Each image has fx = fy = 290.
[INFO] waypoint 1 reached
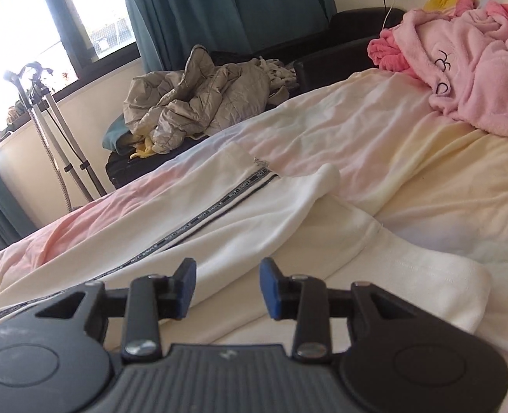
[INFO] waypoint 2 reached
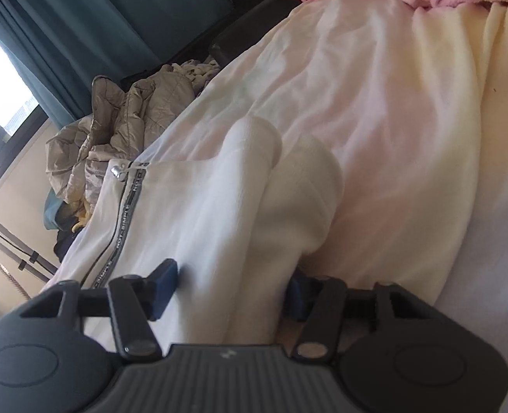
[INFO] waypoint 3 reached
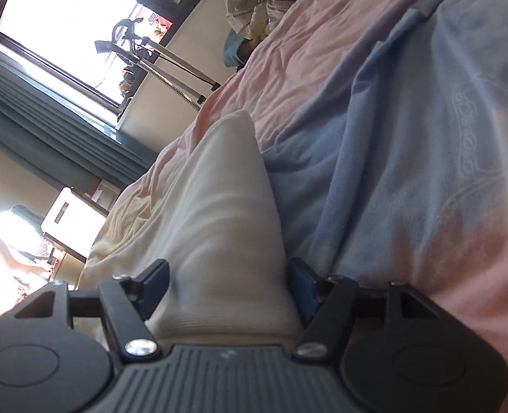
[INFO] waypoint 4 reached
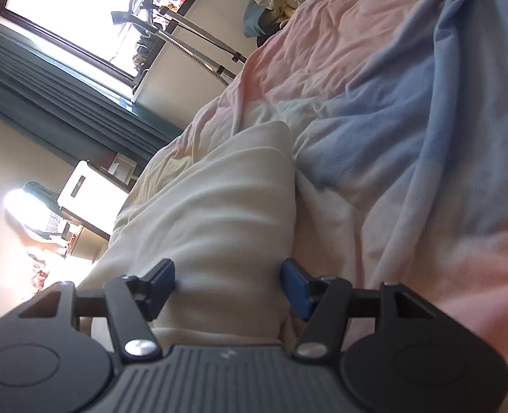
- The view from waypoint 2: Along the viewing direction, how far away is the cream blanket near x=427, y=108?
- 16.4 cm
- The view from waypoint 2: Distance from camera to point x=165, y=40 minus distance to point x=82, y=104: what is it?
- 17.7 cm
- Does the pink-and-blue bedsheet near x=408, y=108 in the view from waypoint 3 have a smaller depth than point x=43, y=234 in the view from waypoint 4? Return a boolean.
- true
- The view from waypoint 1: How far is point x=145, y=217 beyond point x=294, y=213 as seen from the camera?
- 12.5 cm
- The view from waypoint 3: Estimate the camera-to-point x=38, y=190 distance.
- 172.0 cm
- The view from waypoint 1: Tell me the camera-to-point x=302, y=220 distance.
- 29.3 cm
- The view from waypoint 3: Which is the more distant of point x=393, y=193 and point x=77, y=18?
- point x=77, y=18
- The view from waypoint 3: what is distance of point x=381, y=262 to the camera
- 12.2 cm
